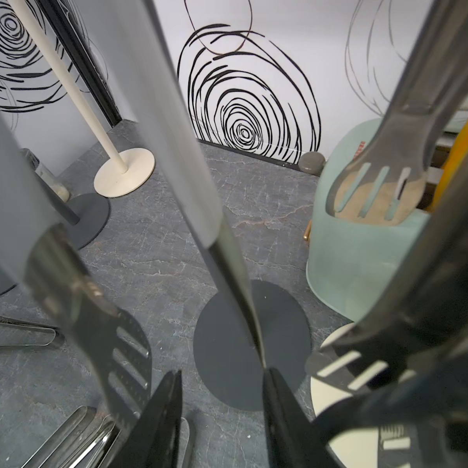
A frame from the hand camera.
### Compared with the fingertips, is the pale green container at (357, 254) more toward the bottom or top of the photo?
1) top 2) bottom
1) top

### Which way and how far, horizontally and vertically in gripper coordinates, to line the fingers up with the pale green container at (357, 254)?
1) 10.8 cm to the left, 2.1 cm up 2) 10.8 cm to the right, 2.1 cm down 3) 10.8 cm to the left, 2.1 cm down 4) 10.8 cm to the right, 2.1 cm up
2) 10.8 cm to the right, 2.1 cm down

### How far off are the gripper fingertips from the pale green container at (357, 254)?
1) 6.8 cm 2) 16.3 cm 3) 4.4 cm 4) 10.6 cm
2) 16.3 cm

